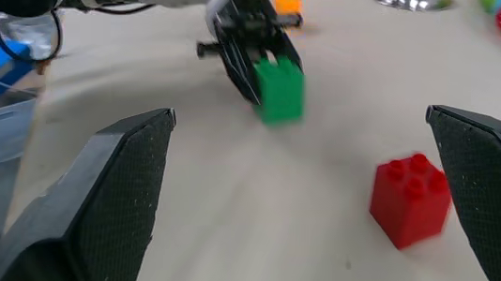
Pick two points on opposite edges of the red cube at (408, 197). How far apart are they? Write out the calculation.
Physical span ≈ 4.9 cm
Endpoints: (393, 159), (426, 239)
Apparent span = sqrt((426 - 393)^2 + (239 - 159)^2) = 87 px
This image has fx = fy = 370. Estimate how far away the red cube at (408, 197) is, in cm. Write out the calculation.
Depth = focal length * physical span / apparent span = 370 * 4.9 / 87 = 20.8 cm
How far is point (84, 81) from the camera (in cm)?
40.2
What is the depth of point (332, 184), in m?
0.256
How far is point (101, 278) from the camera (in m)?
0.062
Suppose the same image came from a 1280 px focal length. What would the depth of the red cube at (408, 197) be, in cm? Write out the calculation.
Depth = focal length * physical span / apparent span = 1280 * 4.9 / 87 = 72.1 cm
